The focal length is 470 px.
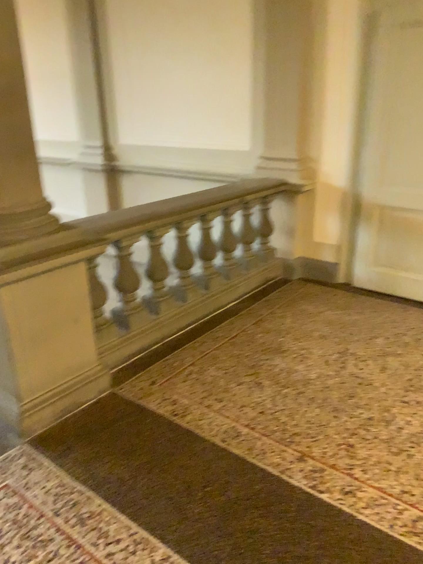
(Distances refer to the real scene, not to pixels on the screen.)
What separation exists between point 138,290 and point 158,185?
1.99m

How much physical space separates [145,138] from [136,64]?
73cm

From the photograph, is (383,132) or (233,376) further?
(383,132)

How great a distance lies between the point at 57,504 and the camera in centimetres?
194

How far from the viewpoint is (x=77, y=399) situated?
2.55 metres

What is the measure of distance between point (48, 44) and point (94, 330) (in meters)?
1.61

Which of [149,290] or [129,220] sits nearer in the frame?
[129,220]

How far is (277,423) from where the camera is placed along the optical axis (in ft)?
7.86

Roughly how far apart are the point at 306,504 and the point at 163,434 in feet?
2.55

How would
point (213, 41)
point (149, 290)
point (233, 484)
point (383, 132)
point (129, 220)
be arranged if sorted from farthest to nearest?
point (213, 41) > point (383, 132) > point (149, 290) > point (129, 220) > point (233, 484)

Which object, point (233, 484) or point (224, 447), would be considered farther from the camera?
point (224, 447)

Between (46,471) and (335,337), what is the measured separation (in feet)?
6.62

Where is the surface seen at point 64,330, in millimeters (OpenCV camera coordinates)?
(-771, 287, 2453)

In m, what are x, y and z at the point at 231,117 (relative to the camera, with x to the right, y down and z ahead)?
(0.20, -1.53, 4.48)

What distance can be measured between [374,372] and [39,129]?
2.26 metres

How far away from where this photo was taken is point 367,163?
3738mm

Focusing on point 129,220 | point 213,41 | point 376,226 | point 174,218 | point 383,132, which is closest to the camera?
point 129,220

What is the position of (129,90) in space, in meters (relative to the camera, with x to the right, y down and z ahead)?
(-0.84, -1.93, 4.84)

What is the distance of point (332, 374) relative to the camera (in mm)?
2803

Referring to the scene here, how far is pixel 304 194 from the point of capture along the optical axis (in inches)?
163

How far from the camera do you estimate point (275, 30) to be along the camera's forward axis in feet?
13.0

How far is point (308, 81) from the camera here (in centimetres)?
389

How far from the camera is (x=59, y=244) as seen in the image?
7.34 feet
